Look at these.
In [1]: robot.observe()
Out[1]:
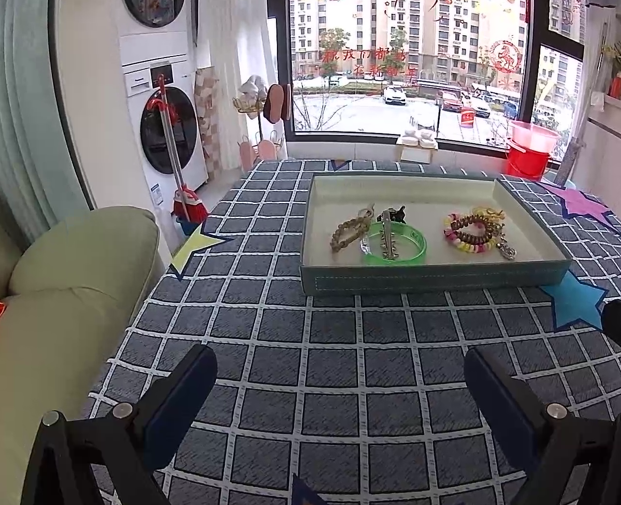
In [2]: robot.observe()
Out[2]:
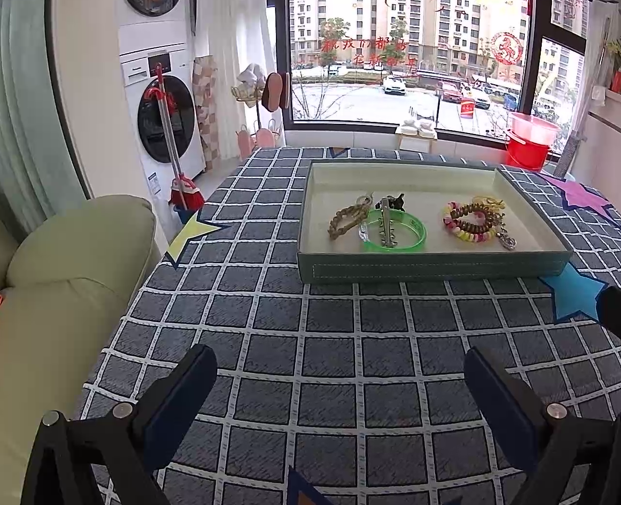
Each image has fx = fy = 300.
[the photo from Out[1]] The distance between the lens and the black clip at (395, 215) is three hundred thirty-six millimetres.
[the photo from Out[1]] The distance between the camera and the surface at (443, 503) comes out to one hundred seventeen millimetres.
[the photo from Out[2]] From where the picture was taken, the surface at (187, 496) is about one hundred twenty-six millimetres away.
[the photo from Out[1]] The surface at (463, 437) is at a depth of one hundred fifty millimetres.
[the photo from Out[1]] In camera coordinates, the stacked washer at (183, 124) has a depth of one thousand five hundred twenty-five millimetres.
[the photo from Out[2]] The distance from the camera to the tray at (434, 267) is two hundred forty-four millimetres.
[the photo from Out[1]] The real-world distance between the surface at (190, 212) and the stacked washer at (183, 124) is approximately six hundred twenty-four millimetres.
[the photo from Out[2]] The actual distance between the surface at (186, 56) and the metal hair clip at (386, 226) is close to one thousand seven hundred sixty-seven millimetres.
